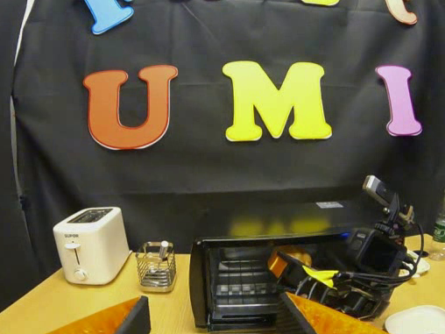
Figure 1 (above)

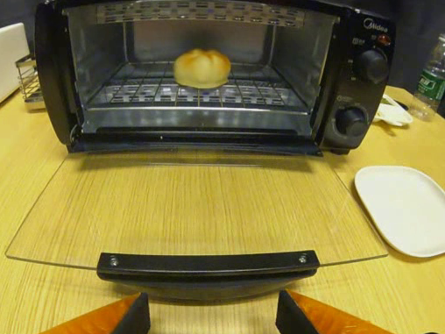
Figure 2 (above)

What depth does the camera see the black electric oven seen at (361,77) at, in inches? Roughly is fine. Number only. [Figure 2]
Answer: 9
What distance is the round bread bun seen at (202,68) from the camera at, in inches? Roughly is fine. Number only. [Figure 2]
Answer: 11
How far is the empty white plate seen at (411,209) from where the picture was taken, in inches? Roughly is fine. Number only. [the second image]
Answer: 9
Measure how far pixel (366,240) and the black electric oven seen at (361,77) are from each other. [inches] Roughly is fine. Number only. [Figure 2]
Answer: 6
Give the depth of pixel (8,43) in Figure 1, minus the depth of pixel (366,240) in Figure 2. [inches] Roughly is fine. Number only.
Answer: 17
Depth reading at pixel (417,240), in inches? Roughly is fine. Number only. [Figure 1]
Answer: 25
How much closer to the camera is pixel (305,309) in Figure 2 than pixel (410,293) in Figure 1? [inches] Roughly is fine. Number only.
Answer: 11
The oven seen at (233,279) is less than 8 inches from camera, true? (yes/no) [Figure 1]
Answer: No
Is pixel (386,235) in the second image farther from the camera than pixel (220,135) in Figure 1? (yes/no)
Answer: No
